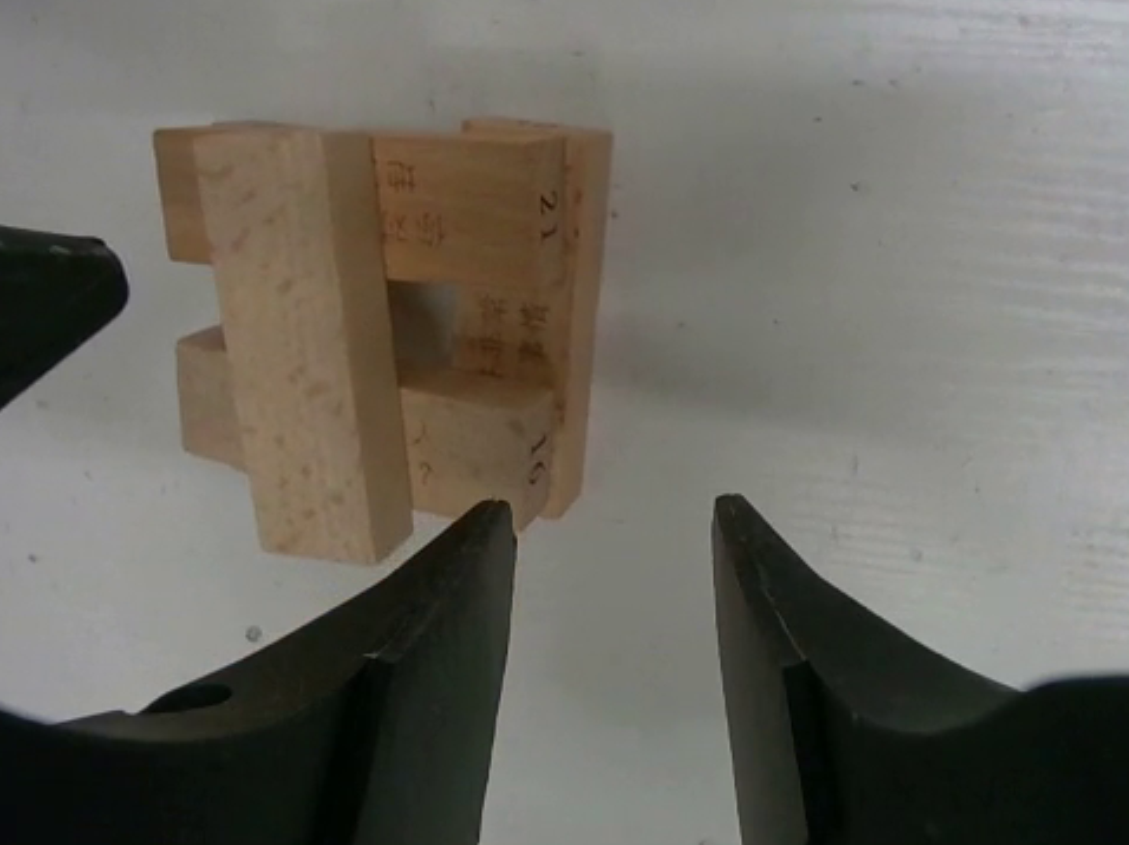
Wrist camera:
- camera-to-wood block @ (286, 190) distance: 14.6 centimetres
- the wood block @ (286, 190) long side: 7.4 centimetres
- estimated width of the wood block @ (286, 190): 2.7 centimetres
